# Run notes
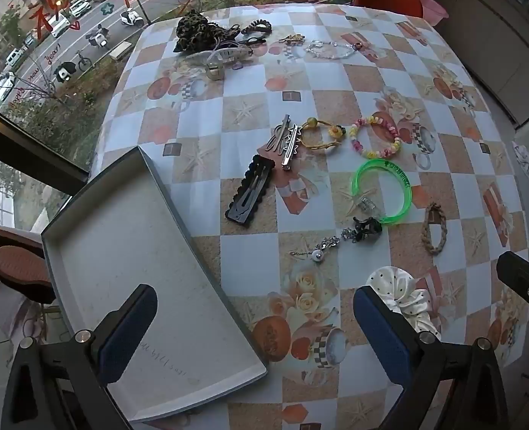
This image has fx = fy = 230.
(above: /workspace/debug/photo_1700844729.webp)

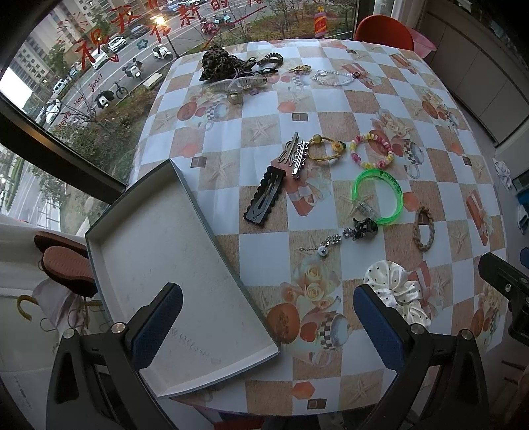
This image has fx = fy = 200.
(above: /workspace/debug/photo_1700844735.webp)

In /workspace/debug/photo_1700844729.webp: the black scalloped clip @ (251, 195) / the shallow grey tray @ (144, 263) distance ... 5.8 inches
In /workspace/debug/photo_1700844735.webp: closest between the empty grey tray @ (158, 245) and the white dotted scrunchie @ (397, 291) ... the white dotted scrunchie
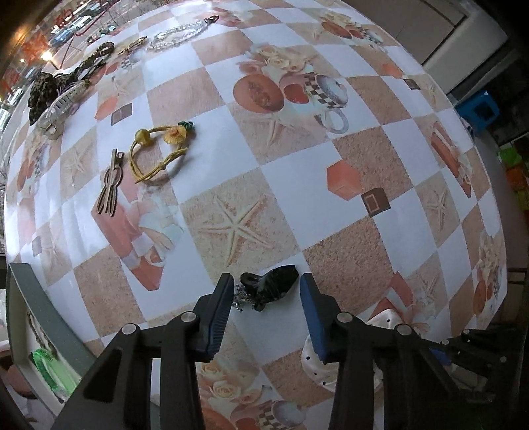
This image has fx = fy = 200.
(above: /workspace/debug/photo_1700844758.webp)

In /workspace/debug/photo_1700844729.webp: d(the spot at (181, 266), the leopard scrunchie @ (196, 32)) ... 15.3 inches
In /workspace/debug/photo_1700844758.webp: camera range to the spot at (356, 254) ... 5.6 inches
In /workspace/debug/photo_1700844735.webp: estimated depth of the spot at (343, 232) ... 9.7 inches
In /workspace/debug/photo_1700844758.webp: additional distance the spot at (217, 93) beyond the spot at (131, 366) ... 4.1 inches
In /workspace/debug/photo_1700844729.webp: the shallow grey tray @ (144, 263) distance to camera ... 9.7 inches
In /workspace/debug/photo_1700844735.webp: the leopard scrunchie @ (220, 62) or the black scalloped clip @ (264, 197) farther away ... the leopard scrunchie
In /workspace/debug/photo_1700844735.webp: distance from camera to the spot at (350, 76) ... 12.4 inches
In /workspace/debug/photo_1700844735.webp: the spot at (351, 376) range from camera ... 7.8 inches
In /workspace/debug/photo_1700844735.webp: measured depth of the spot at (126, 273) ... 10.3 inches
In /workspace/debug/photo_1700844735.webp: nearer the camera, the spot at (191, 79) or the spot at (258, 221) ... the spot at (258, 221)
